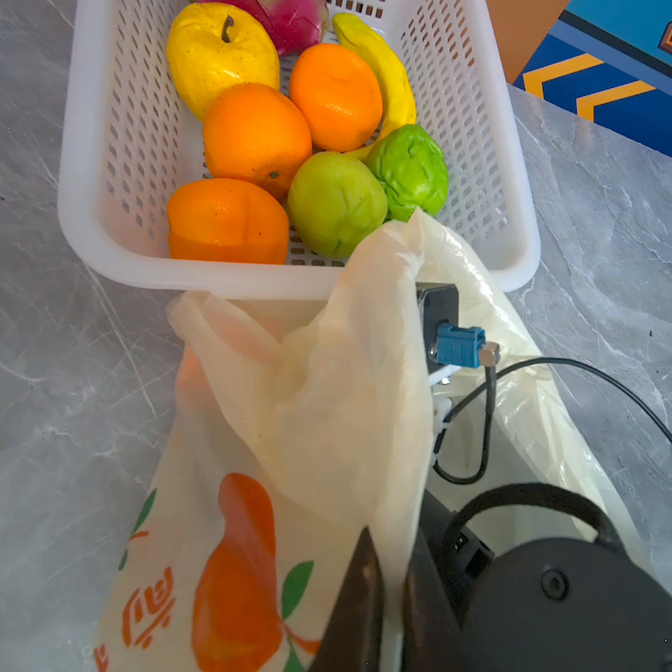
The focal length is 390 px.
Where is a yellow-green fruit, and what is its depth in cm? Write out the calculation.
Position in the image: (223, 54)
Endpoints: (171, 71), (267, 34)
Size in pixels = sqrt((267 - 171)^2 + (71 - 34)^2) = 103 px
Actual size: about 7.0 cm
Distance from the camera = focal length * actual size / size in pixels = 390 * 7.0 / 103 = 26.5 cm
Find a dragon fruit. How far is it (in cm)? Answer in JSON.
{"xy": [288, 8], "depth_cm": 29.9}
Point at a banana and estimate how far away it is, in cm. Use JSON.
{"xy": [357, 37], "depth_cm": 36.0}
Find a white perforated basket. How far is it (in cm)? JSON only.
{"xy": [130, 155], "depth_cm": 21.7}
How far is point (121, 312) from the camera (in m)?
0.26
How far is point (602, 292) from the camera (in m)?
0.43
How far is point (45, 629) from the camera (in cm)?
20.5
